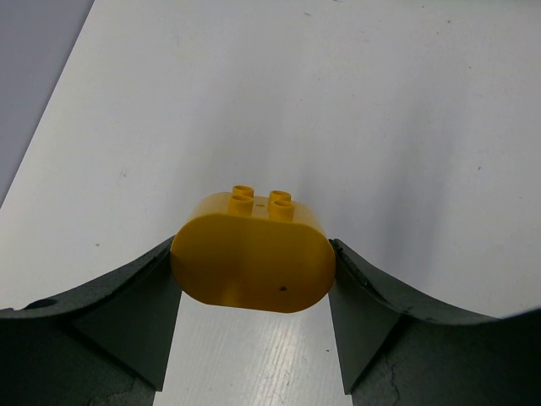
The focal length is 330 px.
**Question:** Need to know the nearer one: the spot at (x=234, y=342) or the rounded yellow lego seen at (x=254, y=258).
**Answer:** rounded yellow lego seen at (x=254, y=258)

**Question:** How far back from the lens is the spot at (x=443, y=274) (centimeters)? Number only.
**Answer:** 28.9

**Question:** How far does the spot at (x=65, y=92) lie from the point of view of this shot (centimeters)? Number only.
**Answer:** 41.5

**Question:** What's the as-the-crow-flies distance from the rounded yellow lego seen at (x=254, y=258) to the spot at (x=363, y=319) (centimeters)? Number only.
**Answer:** 4.4

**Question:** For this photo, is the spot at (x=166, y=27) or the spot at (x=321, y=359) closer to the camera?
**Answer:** spot at (x=321, y=359)

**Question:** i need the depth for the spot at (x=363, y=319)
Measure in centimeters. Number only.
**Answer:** 9.1

